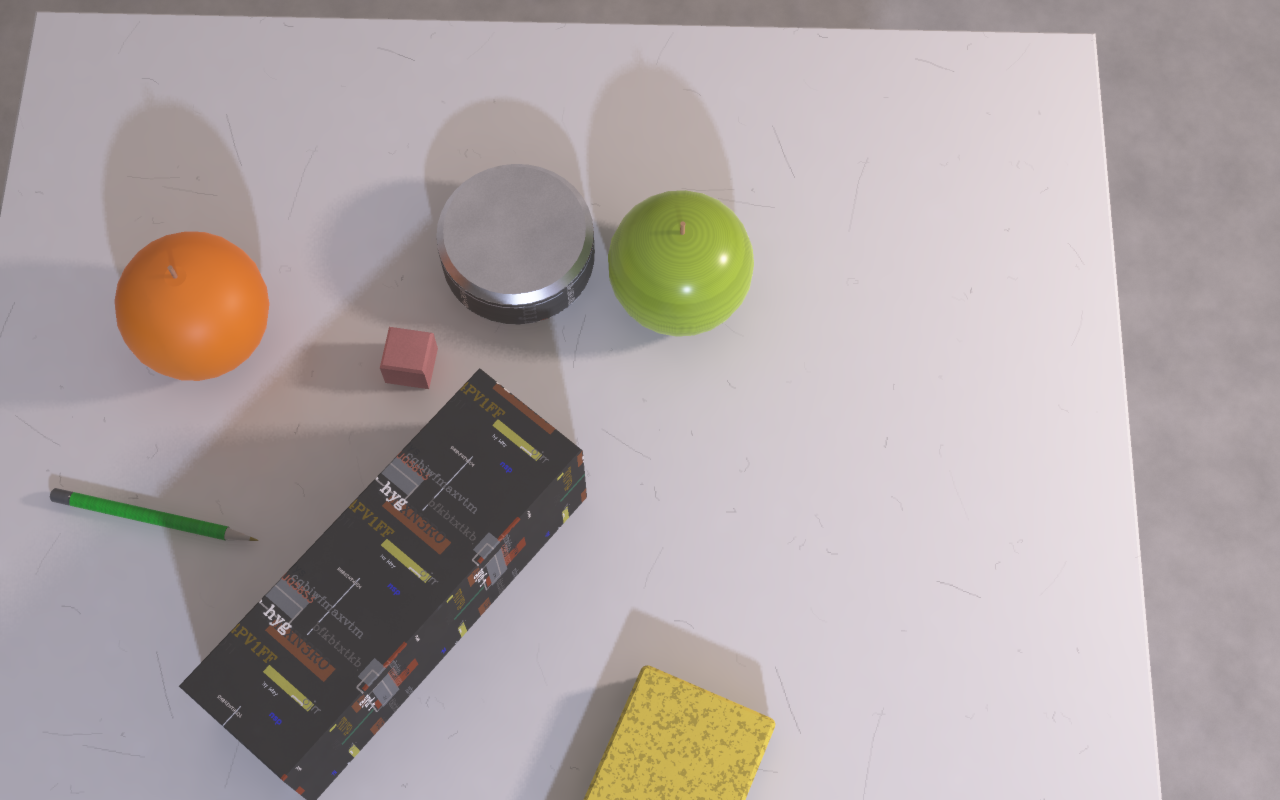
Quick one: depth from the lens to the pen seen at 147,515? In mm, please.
884 mm.
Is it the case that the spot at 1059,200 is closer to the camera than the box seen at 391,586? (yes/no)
No.
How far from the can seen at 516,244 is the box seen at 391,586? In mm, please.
210 mm.
